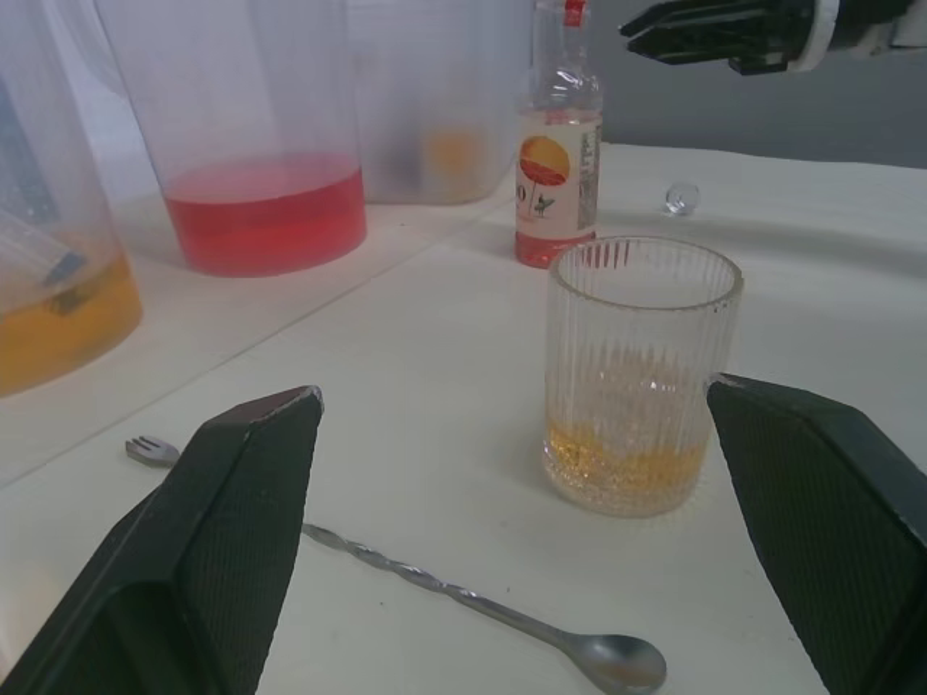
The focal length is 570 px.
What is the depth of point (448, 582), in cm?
20.9
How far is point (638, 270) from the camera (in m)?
0.238
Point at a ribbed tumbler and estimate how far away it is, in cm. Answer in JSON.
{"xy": [640, 374], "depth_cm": 19.8}
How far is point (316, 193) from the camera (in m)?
0.442
